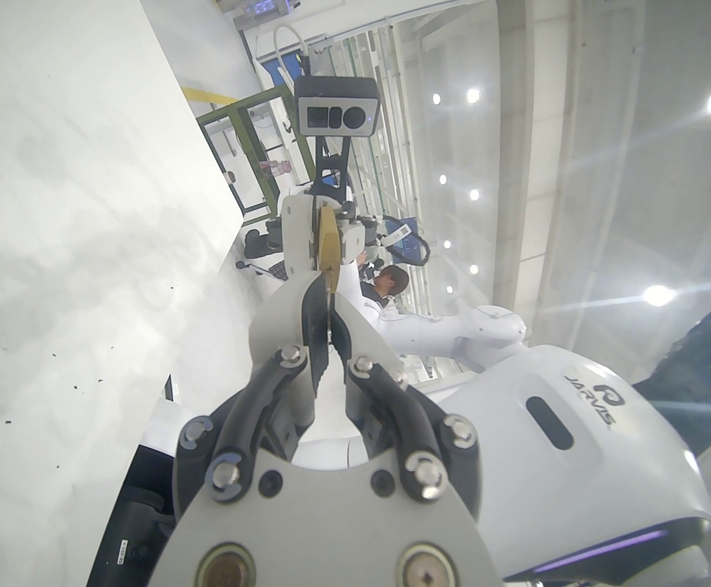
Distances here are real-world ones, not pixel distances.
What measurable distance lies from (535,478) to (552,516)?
38 millimetres

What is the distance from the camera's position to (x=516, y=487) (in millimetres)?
285

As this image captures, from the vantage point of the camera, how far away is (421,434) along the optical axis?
0.219ft

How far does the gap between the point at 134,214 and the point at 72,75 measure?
0.157m

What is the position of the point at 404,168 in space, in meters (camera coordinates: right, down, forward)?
(1.278, -2.417, 4.954)

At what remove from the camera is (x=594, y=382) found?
316mm

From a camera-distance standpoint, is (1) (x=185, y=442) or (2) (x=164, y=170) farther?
(2) (x=164, y=170)

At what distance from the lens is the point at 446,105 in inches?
160.51

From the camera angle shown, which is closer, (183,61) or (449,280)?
(183,61)

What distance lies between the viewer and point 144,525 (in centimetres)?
50.7

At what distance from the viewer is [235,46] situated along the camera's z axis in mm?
4066

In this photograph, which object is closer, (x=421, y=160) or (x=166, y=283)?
(x=166, y=283)

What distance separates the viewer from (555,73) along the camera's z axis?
2.702 meters

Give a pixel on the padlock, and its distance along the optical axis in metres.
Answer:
(327, 244), 0.148 metres

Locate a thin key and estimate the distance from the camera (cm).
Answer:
[329,306], 12.7 cm

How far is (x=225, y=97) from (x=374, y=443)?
3.938 meters

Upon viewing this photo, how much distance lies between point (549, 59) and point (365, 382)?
432.5 cm

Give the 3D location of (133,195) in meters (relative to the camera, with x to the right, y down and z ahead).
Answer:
(-0.244, -0.121, 0.308)

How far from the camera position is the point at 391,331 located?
0.577 m
